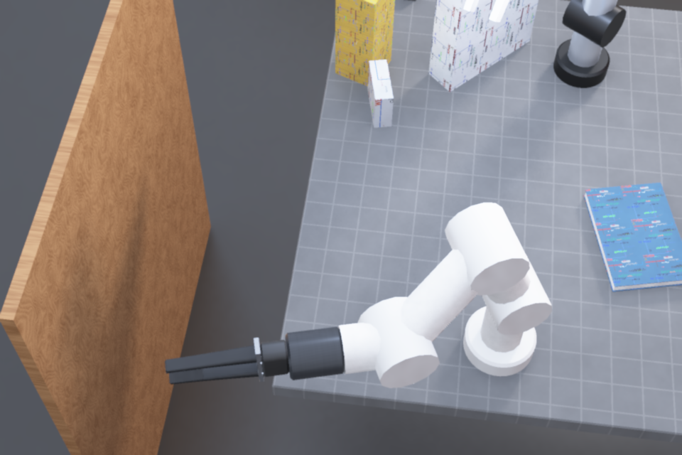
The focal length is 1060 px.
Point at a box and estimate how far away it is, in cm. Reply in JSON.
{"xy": [380, 93], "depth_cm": 170.3}
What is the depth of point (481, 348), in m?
1.487
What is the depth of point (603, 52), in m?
1.807
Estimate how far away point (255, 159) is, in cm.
283.5
